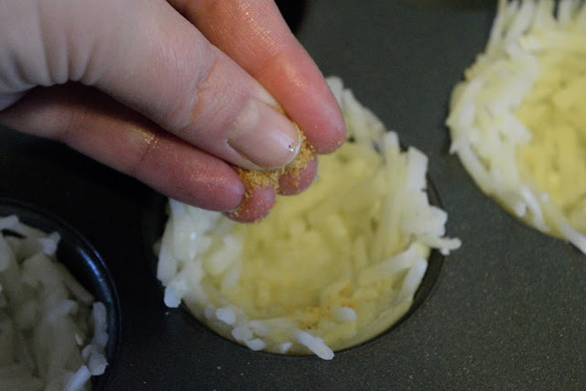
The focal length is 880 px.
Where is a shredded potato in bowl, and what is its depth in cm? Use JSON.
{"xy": [314, 251], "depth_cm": 22.2}
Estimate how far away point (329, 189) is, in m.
0.23
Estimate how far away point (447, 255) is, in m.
0.21
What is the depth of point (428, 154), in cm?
22.9
